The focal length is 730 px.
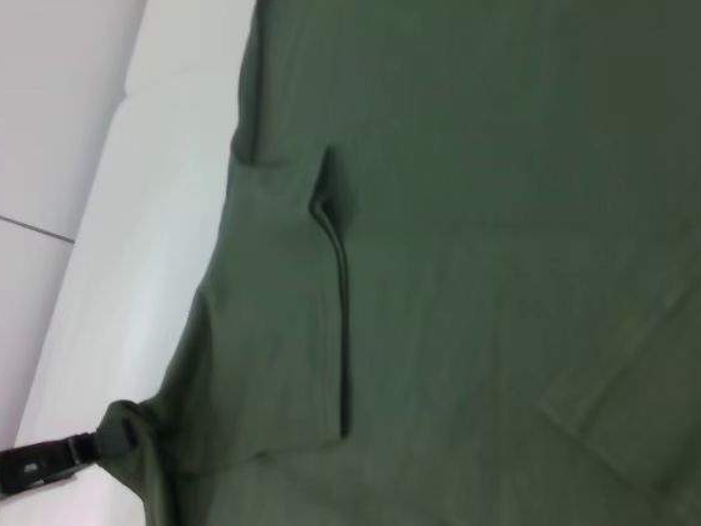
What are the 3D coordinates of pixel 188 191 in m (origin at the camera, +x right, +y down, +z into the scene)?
(-0.133, -0.058, 0.606)

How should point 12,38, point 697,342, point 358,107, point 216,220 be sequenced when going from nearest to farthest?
point 697,342 < point 358,107 < point 216,220 < point 12,38

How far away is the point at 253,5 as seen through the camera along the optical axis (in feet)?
1.99

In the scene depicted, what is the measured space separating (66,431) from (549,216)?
509 mm

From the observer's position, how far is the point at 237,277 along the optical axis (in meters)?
0.48

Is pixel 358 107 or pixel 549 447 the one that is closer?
pixel 549 447

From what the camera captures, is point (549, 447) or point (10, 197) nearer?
point (549, 447)

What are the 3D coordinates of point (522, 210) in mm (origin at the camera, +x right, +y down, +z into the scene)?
(73, -23, 314)

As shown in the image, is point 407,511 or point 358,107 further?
point 358,107

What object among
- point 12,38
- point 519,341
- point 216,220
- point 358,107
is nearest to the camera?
point 519,341

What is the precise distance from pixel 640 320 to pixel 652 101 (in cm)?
8.5

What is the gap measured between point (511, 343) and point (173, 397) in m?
0.27

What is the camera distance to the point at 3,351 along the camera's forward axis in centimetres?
77.4

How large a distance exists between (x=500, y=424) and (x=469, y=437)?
0.02 meters

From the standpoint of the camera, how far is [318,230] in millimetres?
420

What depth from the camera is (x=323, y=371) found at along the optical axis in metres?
0.39

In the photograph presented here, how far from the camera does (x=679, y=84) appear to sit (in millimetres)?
273

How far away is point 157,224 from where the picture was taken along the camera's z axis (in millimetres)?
633

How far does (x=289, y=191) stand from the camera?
1.475 feet

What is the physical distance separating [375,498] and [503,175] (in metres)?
0.16

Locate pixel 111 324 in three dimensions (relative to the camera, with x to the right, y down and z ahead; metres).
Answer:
(-0.208, 0.054, 0.648)

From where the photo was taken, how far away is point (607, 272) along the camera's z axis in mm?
273

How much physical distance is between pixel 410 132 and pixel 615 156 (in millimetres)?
129
